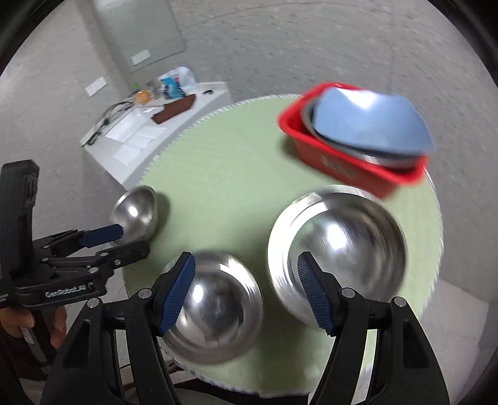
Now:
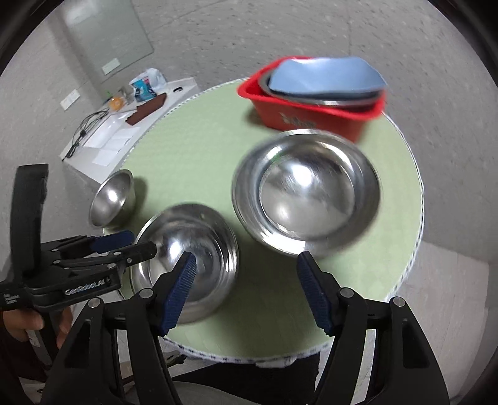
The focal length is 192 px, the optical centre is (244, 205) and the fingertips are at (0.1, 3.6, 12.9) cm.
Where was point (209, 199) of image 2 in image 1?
[237, 236]
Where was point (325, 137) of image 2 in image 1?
[365, 204]
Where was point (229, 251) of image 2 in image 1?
[253, 304]
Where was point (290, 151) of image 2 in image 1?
[328, 210]
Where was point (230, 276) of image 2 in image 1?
[251, 327]
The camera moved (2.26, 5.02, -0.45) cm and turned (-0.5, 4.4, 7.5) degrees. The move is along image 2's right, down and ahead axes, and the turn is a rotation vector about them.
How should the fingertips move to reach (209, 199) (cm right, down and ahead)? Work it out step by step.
Match in image 1: (237, 236)
Lens distortion: small
Corrected for the turn = (237, 236) rotated by (0.5, -4.4, -7.5) degrees = (226, 236)
Shift in y = 236 − 199 = 37 px
Pixels from centre = 236 − 205 = 31 px
Depth = (focal length × move down − pixels from centre × move ahead) / shift = (192 × 5.02 − 31 × (-0.45)) / 37 = (963.84 − (-13.95)) / 37 = 977.79 / 37 = 26.4 cm
Right of the camera = (x − centre x) × depth / focal length = (209 − 244) × 26.4 / 192 = -4.8 cm
Down from the camera = (y − centre y) × depth / focal length = (199 − 205) × 26.4 / 192 = -0.8 cm
From the fingertips = (right, down, depth) − fingertips = (-4.8, -0.8, 26.4) − (0.1, 3.6, 12.9) = (-4.9, -4.4, 13.5) cm
Between the fingers? no
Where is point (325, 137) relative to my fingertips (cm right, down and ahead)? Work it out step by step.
Match in image 1: (365, 204)
Lens distortion: too large to triangulate
Estimated depth ≈ 17.3 cm
Right of the camera ≈ 8.1 cm
Down from the camera ≈ -6.8 cm
From the fingertips = (right, down, depth) − fingertips = (8.1, -6.8, 17.3) − (0.1, 3.6, 12.9) = (8.0, -10.4, 4.4) cm
Between the fingers? no
